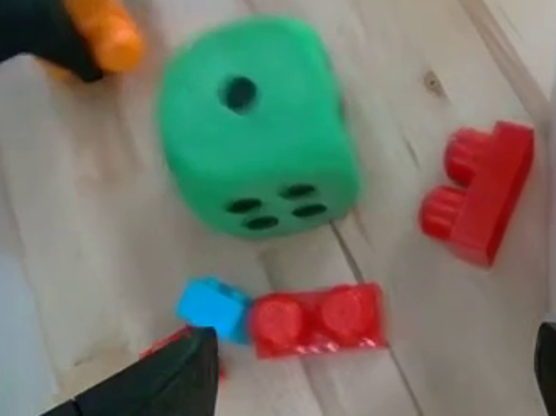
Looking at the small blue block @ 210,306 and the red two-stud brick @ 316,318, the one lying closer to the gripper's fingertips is the red two-stud brick.
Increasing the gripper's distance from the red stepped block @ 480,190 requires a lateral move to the left.
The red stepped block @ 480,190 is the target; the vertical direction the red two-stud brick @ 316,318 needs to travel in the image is up.
